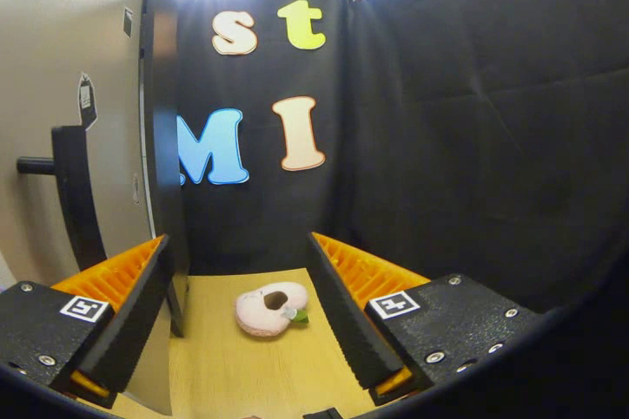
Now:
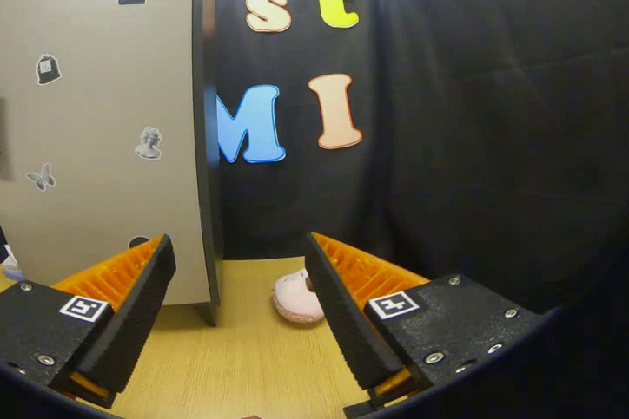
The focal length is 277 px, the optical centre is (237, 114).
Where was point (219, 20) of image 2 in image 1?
[184, 43]
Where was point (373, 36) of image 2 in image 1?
[339, 57]
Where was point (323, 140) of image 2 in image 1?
[286, 163]
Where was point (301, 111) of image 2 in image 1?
[264, 134]
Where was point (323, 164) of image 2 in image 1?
[286, 186]
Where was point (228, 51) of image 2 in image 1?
[192, 75]
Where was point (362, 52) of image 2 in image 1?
[328, 74]
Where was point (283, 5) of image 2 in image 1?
[250, 26]
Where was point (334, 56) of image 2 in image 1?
[300, 79]
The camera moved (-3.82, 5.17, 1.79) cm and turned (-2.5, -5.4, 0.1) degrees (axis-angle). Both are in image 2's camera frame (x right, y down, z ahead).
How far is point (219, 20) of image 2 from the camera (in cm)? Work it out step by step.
Match in image 1: (184, 43)
Lens distortion: too large to triangulate
Depth: about 106.7 cm
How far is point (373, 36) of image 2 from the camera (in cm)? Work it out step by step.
Match in image 1: (339, 57)
Lens distortion: too large to triangulate
Depth: about 101.8 cm
